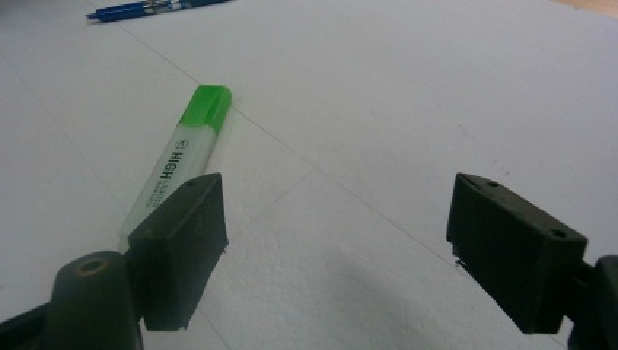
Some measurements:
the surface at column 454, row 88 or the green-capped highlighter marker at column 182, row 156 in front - the green-capped highlighter marker at column 182, row 156
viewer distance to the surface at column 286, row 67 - 247 mm
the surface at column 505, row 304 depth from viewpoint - 76 mm
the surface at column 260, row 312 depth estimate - 138 mm
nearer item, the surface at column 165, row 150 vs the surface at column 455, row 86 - the surface at column 165, row 150
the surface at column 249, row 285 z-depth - 145 mm
